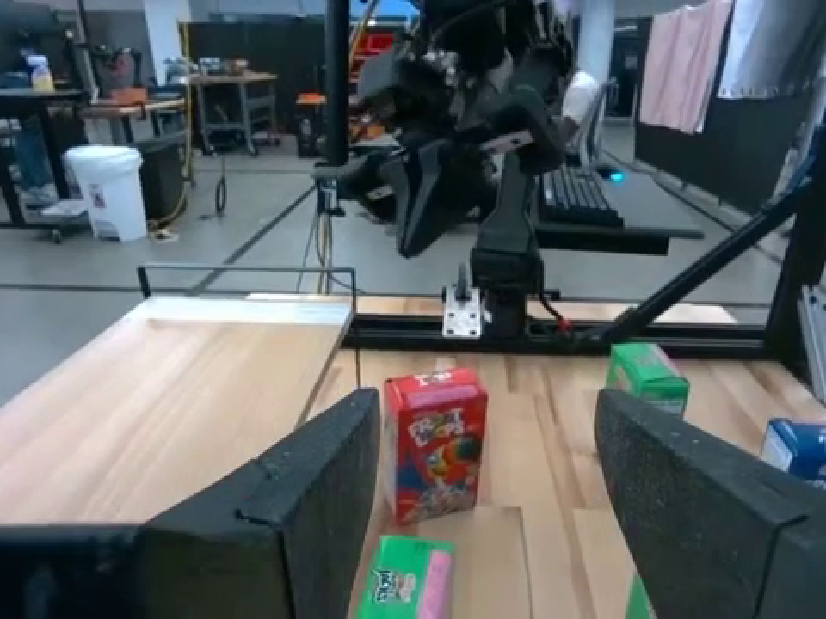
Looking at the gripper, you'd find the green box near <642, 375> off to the right in this shot.
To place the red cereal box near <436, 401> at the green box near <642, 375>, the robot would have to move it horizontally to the right in the image.
